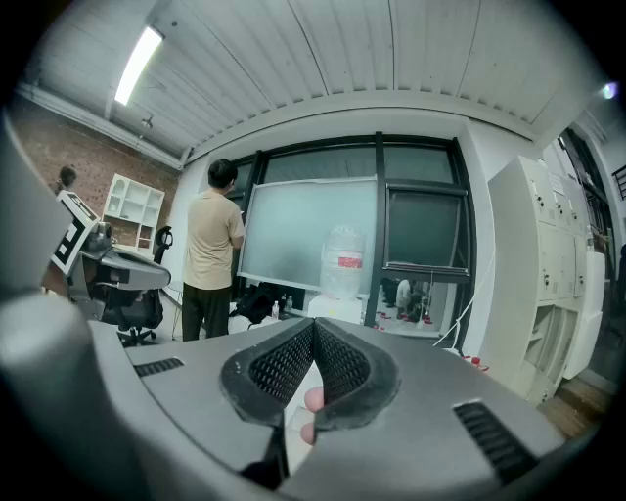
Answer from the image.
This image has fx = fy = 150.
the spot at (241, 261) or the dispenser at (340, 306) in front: dispenser at (340, 306)
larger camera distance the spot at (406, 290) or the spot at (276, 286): spot at (276, 286)
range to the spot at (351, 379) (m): 0.06
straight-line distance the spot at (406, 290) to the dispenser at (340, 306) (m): 0.99
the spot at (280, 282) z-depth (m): 1.66
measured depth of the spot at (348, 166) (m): 1.59
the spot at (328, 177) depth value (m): 1.66
